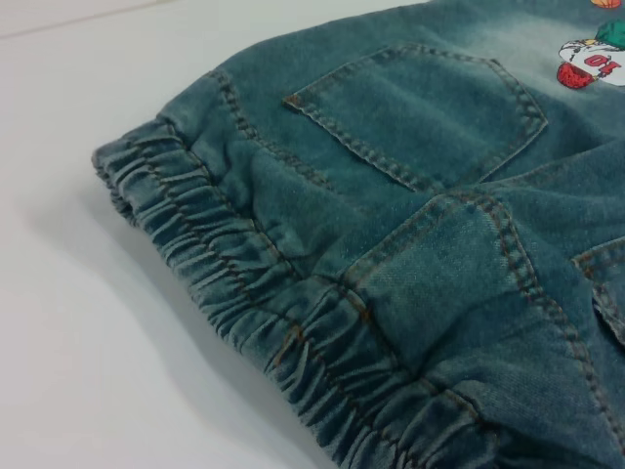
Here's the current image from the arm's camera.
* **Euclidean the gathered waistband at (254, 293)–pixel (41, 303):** 3.4 in
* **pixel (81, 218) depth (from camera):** 10.9 in
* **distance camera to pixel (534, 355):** 8.6 in
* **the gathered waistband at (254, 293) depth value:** 9.4 in
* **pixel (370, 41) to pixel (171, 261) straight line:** 8.9 in
